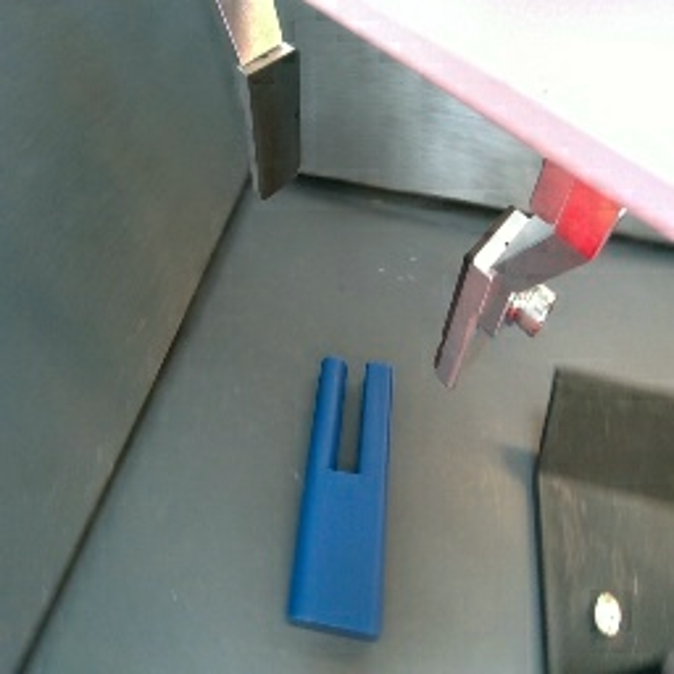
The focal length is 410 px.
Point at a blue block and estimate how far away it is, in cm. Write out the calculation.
Pixel: (338, 572)
Edges: (303, 493), (384, 502)
Span in the image = √((384 − 303)² + (502 − 493)²) = 81 px
True span ≈ 3.7 cm
Depth = focal length × true span / span in the image = 410 × 3.7 / 81 = 18.7 cm
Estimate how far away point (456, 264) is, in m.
0.278
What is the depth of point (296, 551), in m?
0.180
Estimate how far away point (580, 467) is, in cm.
19.7
